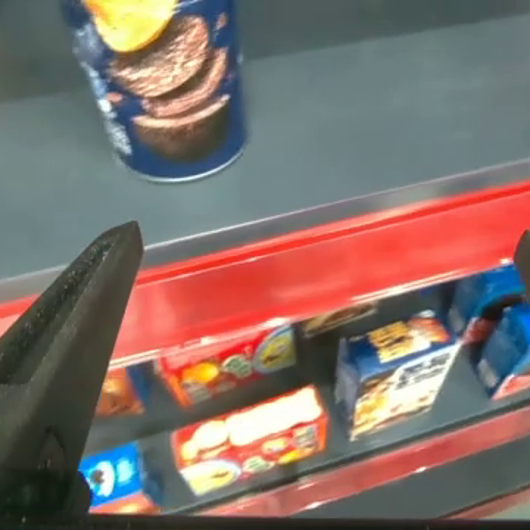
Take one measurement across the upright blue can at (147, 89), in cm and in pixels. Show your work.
Actual span ≈ 6.2 cm
Endpoints: (92, 93), (241, 83)
Apparent span = sqrt((241 - 92)^2 + (93 - 83)^2) = 149 px
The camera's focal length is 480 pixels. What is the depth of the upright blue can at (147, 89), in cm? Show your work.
Depth = focal length * actual span / apparent span = 480 * 6.2 / 149 = 20.0 cm
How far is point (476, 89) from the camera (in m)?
0.27
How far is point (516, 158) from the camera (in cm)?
23.5
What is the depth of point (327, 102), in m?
0.27
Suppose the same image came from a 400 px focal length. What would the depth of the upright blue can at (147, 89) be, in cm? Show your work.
Depth = focal length * actual span / apparent span = 400 * 6.2 / 149 = 16.6 cm
